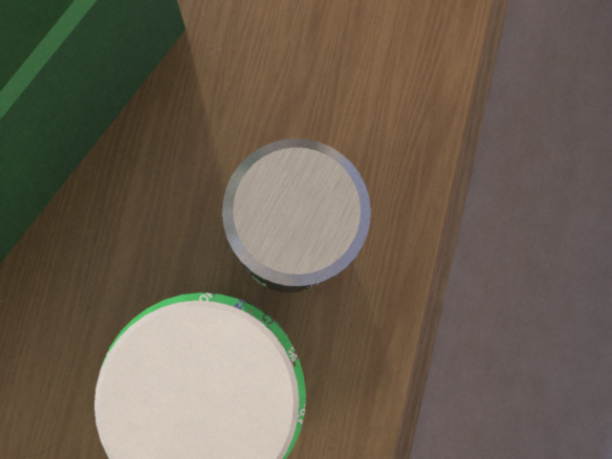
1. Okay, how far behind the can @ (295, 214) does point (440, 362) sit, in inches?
38.8
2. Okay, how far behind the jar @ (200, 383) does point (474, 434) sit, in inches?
27.9
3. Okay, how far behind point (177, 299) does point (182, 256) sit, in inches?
4.6
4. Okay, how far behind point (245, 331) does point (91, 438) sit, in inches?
5.0
